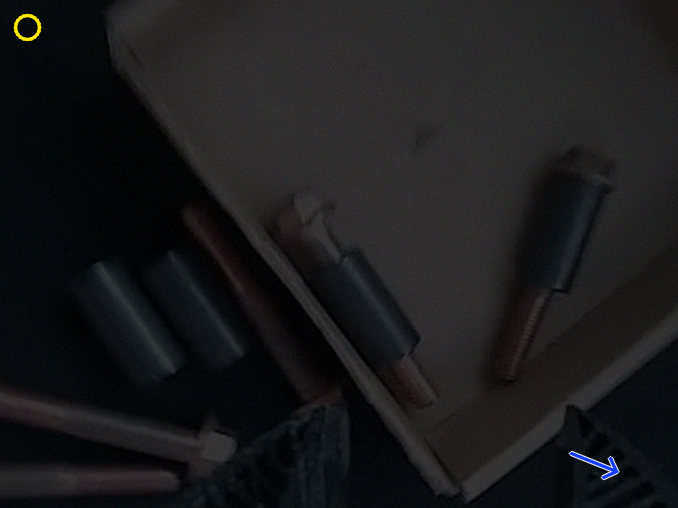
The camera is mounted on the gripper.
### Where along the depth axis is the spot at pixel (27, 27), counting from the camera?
10.3 in

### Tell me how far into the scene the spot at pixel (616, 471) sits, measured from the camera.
4.1 in

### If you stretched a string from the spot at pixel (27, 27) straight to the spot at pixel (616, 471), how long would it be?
8.7 in

